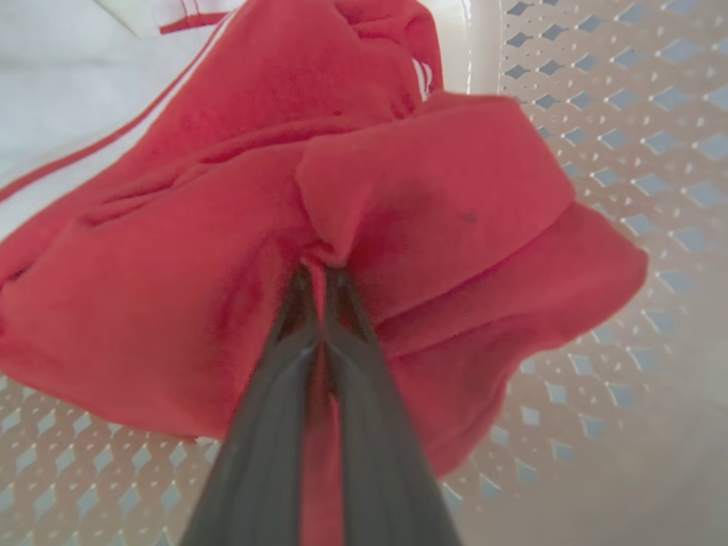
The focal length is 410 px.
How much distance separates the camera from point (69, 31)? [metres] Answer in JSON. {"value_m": 0.17}
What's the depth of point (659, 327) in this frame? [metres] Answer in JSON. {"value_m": 0.14}
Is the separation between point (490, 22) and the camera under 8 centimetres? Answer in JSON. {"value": false}
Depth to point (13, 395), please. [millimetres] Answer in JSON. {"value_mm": 144}
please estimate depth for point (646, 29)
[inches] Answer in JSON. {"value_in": 5}
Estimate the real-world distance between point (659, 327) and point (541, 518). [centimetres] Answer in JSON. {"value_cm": 7}
